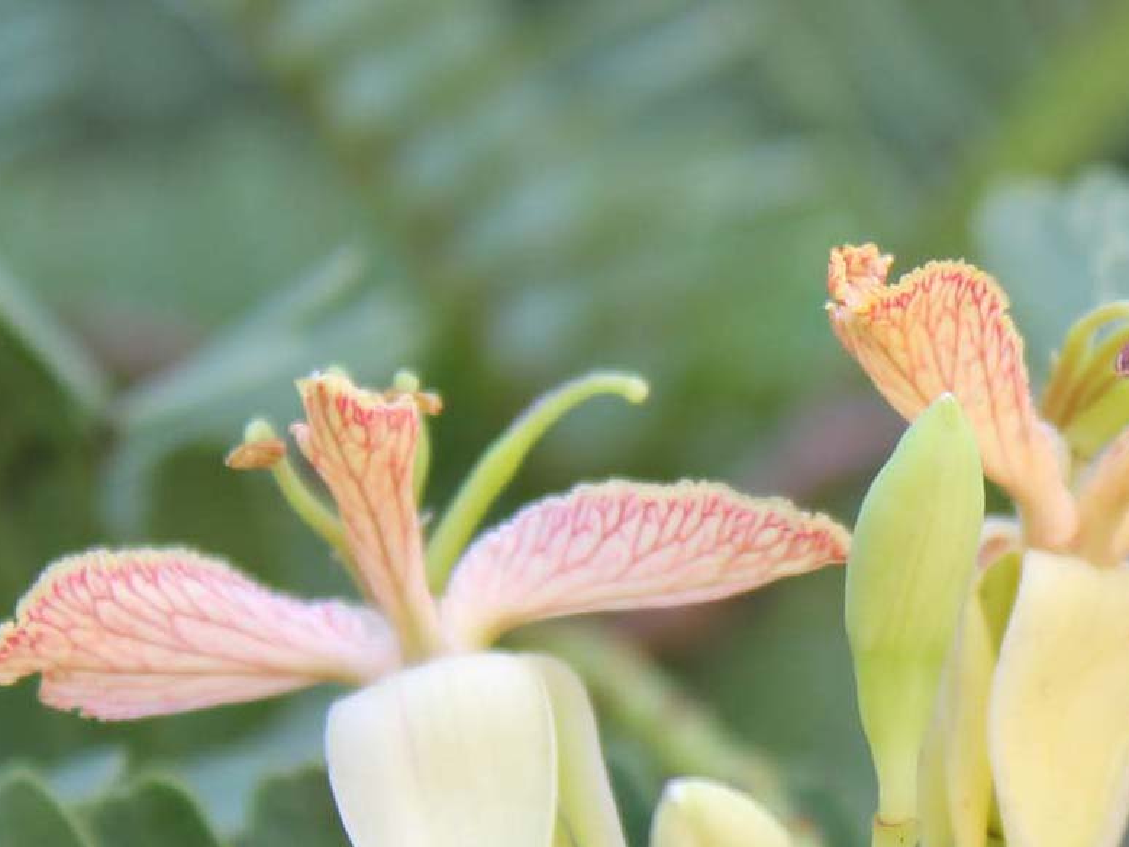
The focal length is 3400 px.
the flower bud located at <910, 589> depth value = 3.6 in
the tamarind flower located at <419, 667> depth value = 3.9 in
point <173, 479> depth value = 5.6 in
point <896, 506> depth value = 3.6 in
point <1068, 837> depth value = 3.7 in
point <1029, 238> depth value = 5.2 in
